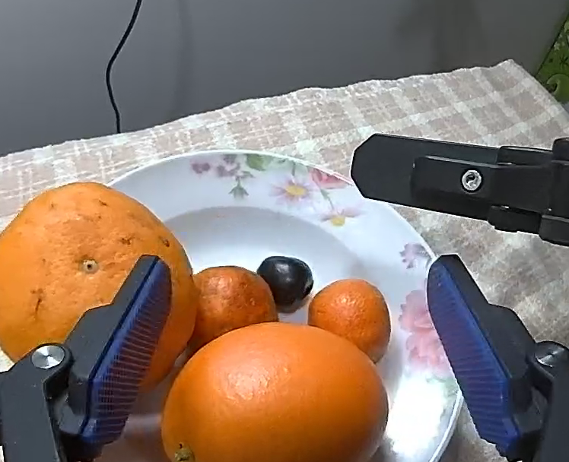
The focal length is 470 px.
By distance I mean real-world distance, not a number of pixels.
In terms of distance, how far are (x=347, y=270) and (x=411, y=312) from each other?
0.121 ft

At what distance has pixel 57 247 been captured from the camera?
127mm

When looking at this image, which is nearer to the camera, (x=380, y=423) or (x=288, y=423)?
(x=288, y=423)

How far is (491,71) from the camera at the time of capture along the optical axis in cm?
37.9

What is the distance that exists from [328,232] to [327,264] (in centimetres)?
1.5

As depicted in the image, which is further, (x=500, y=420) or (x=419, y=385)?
(x=419, y=385)

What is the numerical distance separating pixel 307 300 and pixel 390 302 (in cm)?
3.7

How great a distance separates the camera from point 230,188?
0.226 metres

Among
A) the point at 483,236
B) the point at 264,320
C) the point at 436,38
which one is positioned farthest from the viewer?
the point at 436,38

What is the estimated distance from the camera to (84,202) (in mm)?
140

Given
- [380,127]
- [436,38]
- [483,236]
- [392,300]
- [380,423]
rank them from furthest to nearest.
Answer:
[436,38]
[380,127]
[483,236]
[392,300]
[380,423]

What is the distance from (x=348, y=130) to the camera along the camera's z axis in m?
0.300

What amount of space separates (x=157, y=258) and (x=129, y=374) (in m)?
0.035

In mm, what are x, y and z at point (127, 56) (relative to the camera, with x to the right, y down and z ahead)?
(-146, -155, 389)

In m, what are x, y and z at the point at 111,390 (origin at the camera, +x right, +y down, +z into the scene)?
(-0.033, 0.032, 0.082)

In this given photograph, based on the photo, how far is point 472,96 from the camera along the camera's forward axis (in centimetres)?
35.1

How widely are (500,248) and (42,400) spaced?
25.7 cm

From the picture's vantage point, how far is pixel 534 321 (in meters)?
0.232

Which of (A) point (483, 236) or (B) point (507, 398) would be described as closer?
(B) point (507, 398)

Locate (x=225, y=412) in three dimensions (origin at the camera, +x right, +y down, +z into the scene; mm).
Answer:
(-16, 51, 122)

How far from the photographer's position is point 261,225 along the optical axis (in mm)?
227

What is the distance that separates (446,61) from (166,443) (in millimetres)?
610

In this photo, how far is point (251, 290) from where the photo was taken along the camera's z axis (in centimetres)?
17.9
